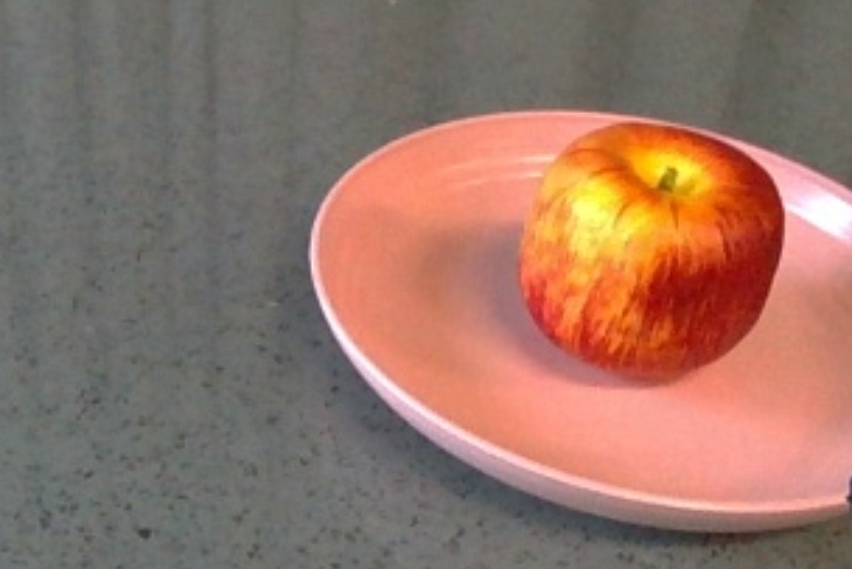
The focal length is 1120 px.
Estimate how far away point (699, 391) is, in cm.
32.5
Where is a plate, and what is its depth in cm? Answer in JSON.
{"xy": [444, 340], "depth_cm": 34.3}
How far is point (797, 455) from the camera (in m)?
0.301
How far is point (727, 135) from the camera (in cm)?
47.4
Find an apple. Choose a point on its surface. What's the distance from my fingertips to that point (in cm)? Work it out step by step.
Where the fingertips would meet: pixel (372, 392), depth: about 10.2 cm
Apple: pixel (654, 250), depth: about 29.2 cm
Ahead = object depth - fingertip depth = 29.2 - 10.2 = 19.0 cm
Right of the fingertips: about 9.0 cm
Down from the fingertips: about 0.3 cm
Total distance = sqrt(ahead^2 + right^2 + down^2) = sqrt(19.0^2 + 9.0^2 + 0.3^2) = 21.0 cm
